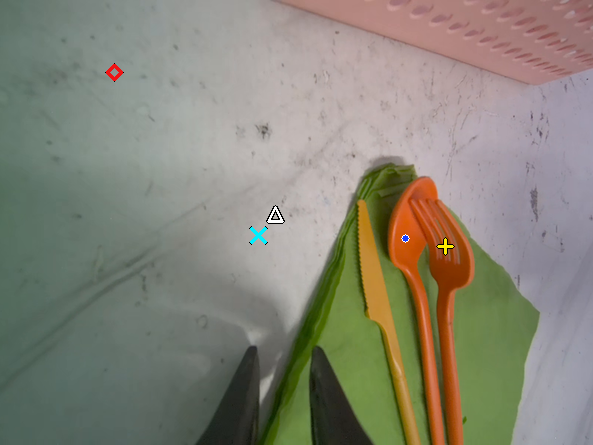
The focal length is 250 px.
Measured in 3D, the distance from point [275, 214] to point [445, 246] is 87 millimeters.
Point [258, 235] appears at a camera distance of 100 millimeters.
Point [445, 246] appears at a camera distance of 127 millimeters.
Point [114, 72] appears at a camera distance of 76 millimeters.
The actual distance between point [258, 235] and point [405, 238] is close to 74 millimeters.
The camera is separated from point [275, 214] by 104 millimeters.
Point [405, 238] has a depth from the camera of 127 millimeters.
